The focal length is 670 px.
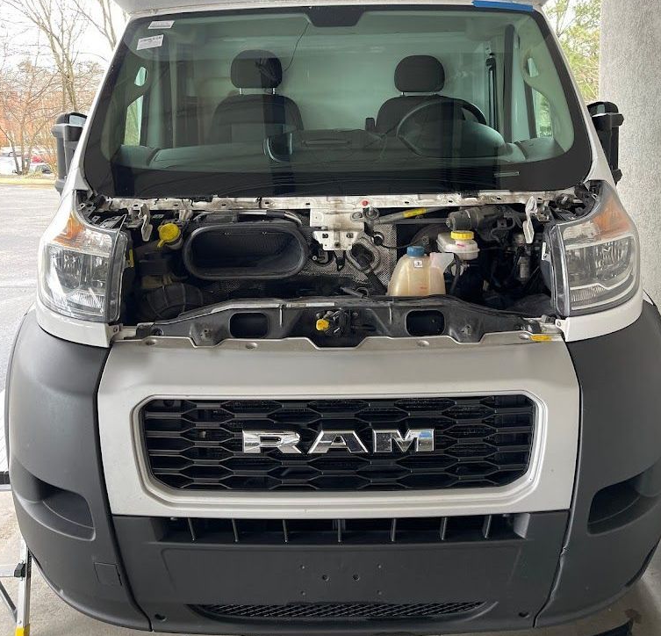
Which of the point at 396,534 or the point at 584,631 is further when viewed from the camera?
the point at 584,631

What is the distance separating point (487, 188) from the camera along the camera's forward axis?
2.11m

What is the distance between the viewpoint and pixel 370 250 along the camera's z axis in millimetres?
2207

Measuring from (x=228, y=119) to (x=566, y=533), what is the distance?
6.06 feet

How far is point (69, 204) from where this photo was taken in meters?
2.00

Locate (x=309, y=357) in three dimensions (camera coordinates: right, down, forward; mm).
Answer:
(-54, 100, 1710)

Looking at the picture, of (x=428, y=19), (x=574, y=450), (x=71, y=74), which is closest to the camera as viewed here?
(x=574, y=450)

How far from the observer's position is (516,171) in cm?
219

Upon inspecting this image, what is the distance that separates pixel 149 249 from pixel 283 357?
0.68m

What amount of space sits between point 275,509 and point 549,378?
76cm

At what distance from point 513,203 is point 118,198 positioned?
1241 mm

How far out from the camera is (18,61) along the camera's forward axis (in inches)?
313

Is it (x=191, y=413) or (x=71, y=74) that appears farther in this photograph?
(x=71, y=74)

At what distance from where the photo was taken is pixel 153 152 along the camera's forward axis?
2.38m

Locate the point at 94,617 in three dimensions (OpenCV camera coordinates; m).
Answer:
(-0.66, 0.83, 1.86)

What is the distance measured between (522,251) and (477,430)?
720mm

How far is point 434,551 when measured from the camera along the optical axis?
169cm

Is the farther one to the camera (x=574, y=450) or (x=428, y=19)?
(x=428, y=19)

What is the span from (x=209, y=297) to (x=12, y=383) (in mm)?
674

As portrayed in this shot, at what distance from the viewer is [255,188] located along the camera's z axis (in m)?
2.12

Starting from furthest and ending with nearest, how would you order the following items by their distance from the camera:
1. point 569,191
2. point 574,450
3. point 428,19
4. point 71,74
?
1. point 71,74
2. point 428,19
3. point 569,191
4. point 574,450

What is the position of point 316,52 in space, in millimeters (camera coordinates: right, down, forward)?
(-56, -1062, 2665)

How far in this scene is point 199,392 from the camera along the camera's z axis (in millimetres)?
1643
